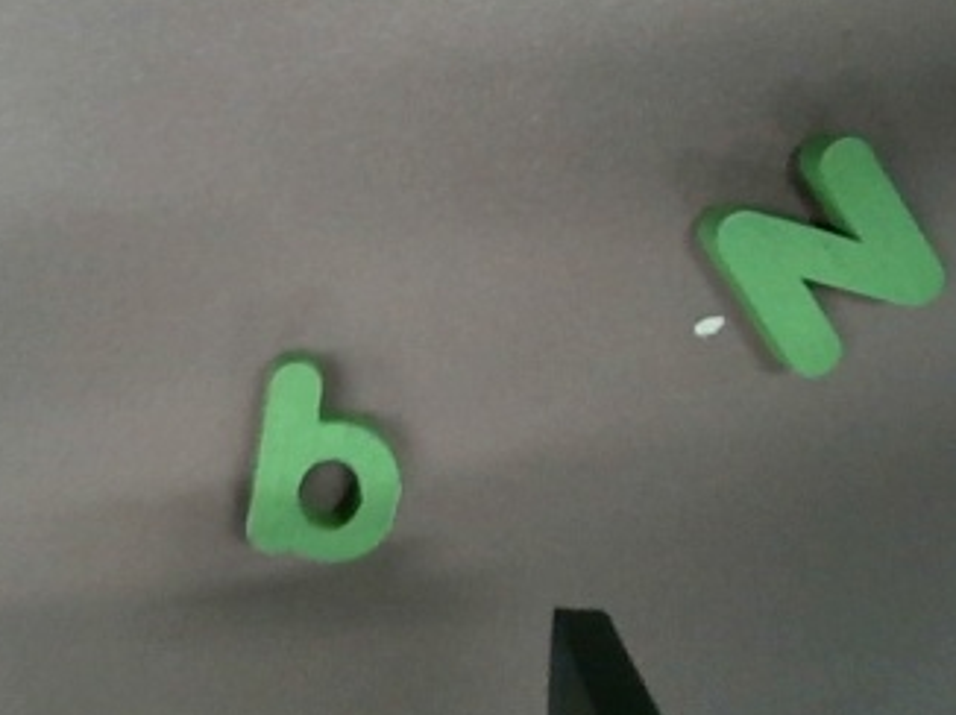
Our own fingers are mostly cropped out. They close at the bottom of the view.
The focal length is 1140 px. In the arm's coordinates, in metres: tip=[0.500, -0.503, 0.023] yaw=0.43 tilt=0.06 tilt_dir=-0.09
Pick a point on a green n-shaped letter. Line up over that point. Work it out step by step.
Green n-shaped letter: pixel (878, 256)
Spot straight below the gripper: (248, 593)
Error right in the image ≈ 0.104 m
Error up in the image ≈ 0.057 m
Image right, in the arm's axes = (cos(yaw), sin(yaw)) = (cos(0.43), sin(0.43)) = (0.909, 0.417)
Image up, in the arm's axes = (-sin(yaw), cos(yaw)) = (-0.417, 0.909)
Move = error right * image right + error up * image up = 0.104 * (0.909, 0.417) + 0.057 * (-0.417, 0.909) = (0.071, 0.095) m
Target = tip + move = (0.500, -0.503) + (0.071, 0.095) = (0.571, -0.408) m
Length of the move = sqrt(0.071^2 + 0.095^2) = 0.119 m
Already lined up (within 0.02 m)? 0.119 >= 0.02, so no
